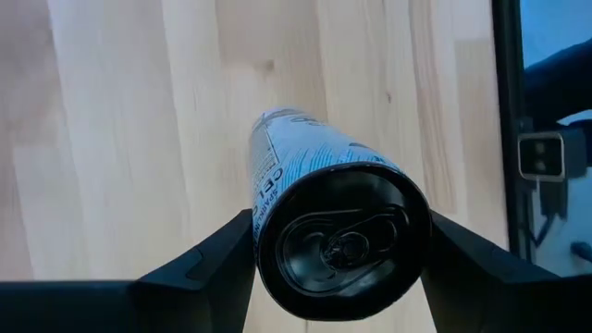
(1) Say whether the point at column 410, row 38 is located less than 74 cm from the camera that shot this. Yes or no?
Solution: yes
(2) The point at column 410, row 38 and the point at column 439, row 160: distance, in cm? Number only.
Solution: 12.8
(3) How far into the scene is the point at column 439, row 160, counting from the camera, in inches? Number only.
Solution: 12.2
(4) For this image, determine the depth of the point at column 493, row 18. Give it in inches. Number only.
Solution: 12.2
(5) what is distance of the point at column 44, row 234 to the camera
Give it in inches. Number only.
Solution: 10.3
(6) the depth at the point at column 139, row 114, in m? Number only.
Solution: 0.269
